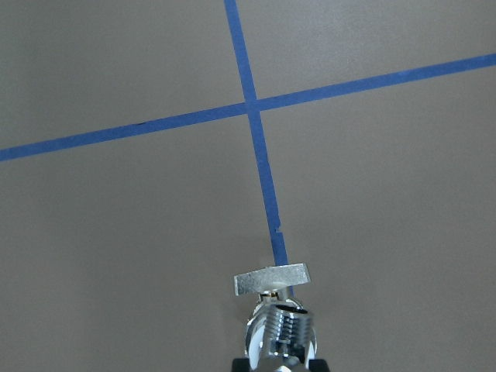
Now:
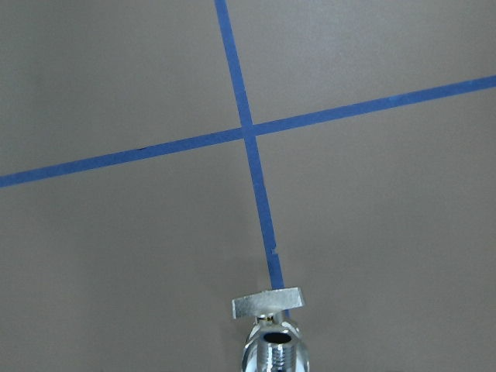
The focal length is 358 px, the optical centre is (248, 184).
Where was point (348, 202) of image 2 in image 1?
[355, 180]
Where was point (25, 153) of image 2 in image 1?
[20, 127]
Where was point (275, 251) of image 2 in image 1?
[279, 230]
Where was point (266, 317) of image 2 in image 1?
[270, 293]
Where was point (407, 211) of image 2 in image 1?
[416, 190]
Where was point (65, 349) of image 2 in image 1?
[60, 330]
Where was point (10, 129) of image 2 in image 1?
[4, 103]
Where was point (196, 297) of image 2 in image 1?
[197, 277]
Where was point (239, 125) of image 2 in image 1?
[242, 100]
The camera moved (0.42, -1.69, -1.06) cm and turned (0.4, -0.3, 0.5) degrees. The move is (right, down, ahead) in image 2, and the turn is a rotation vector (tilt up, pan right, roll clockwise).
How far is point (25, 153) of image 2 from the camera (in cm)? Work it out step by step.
Match in image 1: (20, 127)
Lens distortion: small
With the camera's turn undone = (20, 127) rotated by (-0.4, 0.3, -0.5) degrees = (22, 132)
Parallax in y = 132 − 153 = -21 px
Pixels from centre = 132 − 184 = -52 px
Depth = (focal length × move down − pixels from centre × move ahead) / parallax = (358 × (-1.69) − (-52) × (-1.06)) / (-21) = (-605.02 − 55.12) / (-21) = -660.14 / (-21) = 31.4 cm
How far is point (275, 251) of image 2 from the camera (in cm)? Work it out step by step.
Match in image 1: (279, 230)
Lens distortion: small
With the camera's turn undone = (279, 230) rotated by (-0.4, 0.3, -0.5) degrees = (281, 232)
Parallax in y = 232 − 251 = -19 px
Pixels from centre = 232 − 184 = 48 px
Depth = (focal length × move down − pixels from centre × move ahead) / parallax = (358 × (-1.69) − 48 × (-1.06)) / (-19) = (-605.02 − (-50.88)) / (-19) = -554.14 / (-19) = 29.2 cm
